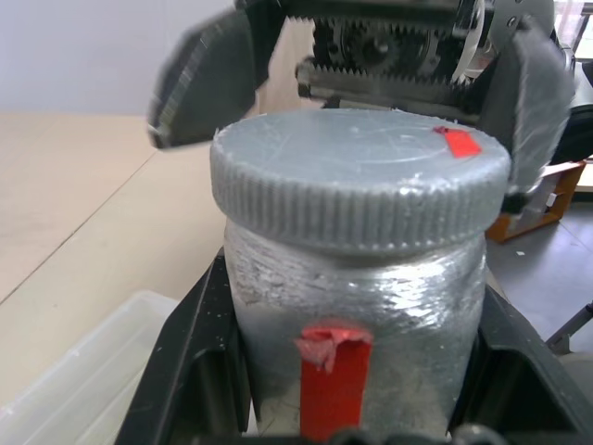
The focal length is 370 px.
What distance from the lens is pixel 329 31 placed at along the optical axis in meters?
0.117

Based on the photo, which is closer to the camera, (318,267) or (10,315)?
(318,267)

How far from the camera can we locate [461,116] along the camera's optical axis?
0.115 metres

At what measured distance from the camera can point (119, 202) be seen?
1.371 feet

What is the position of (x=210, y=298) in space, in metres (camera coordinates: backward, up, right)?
(-0.069, -0.014, -0.016)

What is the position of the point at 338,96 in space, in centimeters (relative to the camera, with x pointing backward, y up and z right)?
(-12.8, 4.5, 1.5)

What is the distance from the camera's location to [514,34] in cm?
8.8

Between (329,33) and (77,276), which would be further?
(77,276)

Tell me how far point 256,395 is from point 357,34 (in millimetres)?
106

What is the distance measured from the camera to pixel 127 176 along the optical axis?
18.61 inches

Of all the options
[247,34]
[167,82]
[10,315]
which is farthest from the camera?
[10,315]

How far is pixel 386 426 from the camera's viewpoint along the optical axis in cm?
6.2

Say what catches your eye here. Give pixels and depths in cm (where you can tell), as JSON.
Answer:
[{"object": "box", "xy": [83, 371]}, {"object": "lid", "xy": [362, 181]}, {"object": "jar", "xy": [357, 314], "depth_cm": 5.5}]

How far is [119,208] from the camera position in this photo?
15.99 inches

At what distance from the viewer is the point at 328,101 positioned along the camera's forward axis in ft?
0.433

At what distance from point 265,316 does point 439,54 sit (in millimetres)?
97

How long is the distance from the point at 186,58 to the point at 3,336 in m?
0.279

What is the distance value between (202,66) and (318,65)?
54mm
